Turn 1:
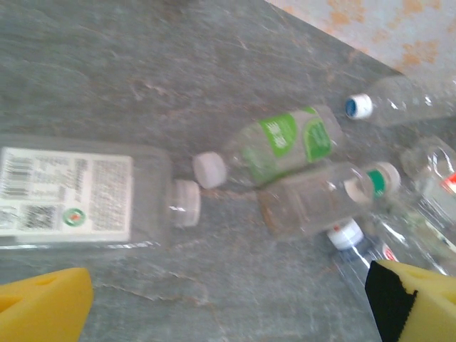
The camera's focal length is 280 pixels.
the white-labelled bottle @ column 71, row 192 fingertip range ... 152 mm
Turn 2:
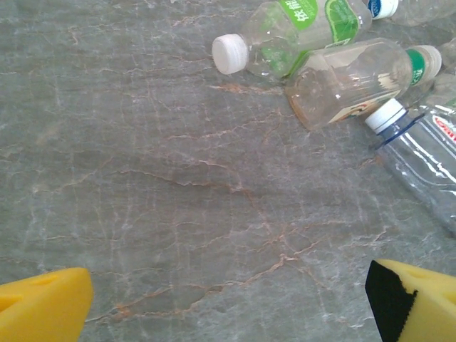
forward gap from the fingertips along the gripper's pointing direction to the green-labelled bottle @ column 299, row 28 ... 204 mm
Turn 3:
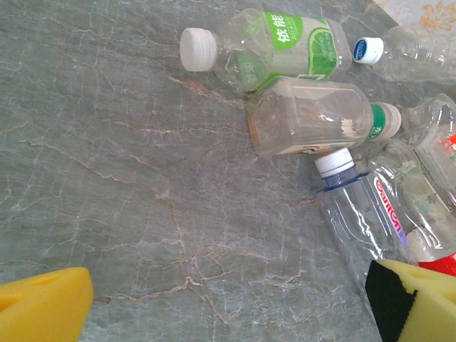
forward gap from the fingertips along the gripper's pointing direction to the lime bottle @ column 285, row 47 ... 183 mm
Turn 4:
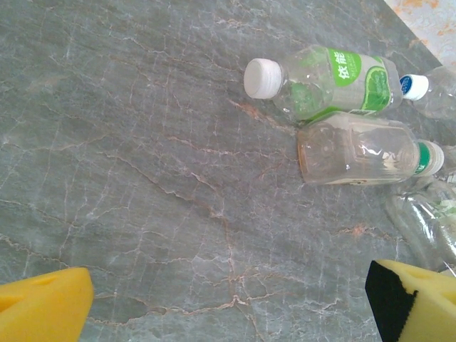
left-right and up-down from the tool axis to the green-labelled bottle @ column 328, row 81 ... right 83 mm, up 38 mm
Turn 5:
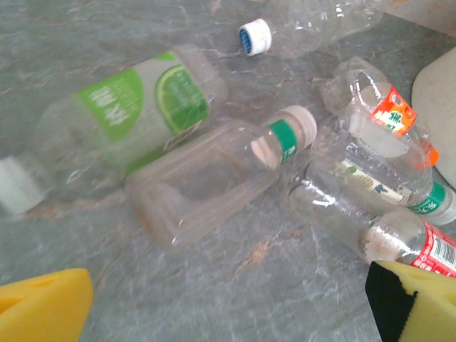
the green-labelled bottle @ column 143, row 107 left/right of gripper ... left
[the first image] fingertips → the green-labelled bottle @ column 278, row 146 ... 186 mm
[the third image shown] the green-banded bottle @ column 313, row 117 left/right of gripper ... right
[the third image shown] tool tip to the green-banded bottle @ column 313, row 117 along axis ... 150 mm
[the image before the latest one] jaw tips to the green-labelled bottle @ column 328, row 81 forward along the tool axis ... 175 mm
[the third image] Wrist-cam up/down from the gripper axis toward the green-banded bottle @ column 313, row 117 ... up
